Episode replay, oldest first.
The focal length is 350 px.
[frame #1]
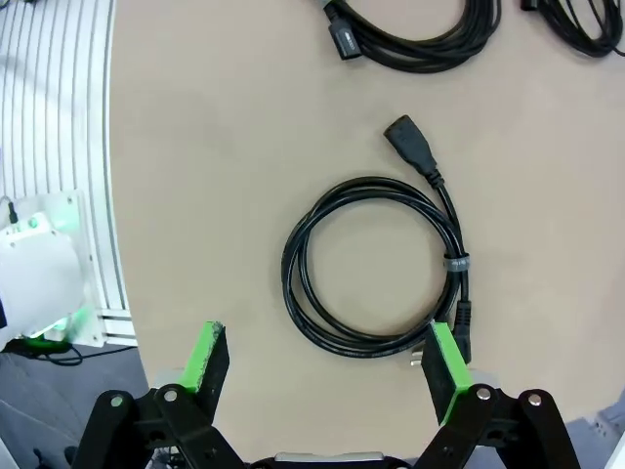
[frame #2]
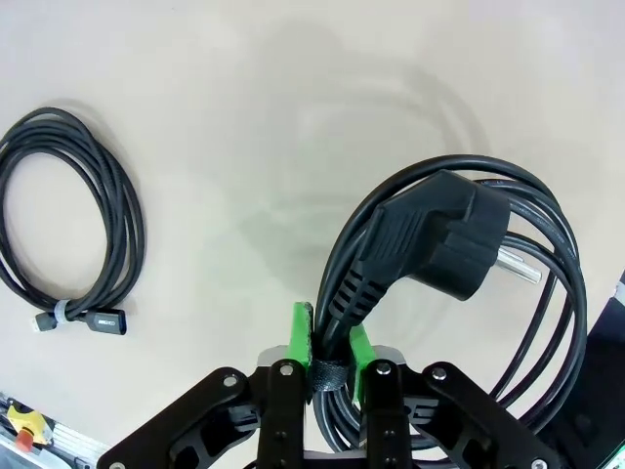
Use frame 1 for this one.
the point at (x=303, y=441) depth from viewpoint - 33.2 cm
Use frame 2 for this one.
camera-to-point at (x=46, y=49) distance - 16.1 cm
